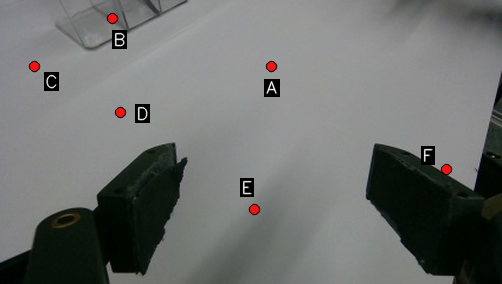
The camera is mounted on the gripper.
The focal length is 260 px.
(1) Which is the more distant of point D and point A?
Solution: point A
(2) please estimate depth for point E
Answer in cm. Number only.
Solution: 17.4
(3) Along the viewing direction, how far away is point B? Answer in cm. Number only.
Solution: 25.7
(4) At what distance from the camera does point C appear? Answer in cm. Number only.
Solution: 21.9
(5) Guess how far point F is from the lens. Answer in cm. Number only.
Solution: 20.7
